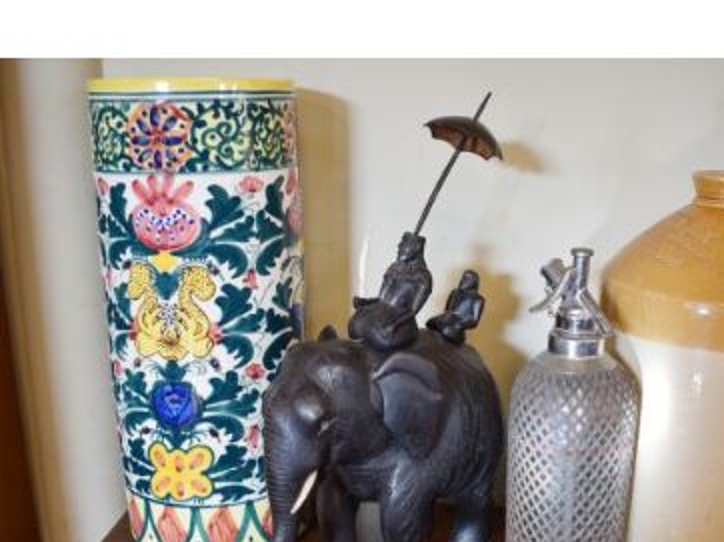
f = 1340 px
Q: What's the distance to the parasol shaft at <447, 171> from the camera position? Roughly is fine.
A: Approx. 1.2 m.
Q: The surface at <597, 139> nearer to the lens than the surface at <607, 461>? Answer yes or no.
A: No.
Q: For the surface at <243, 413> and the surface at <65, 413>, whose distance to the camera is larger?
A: The surface at <65, 413>.
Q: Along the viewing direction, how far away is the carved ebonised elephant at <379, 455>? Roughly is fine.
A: Approx. 1.2 m.
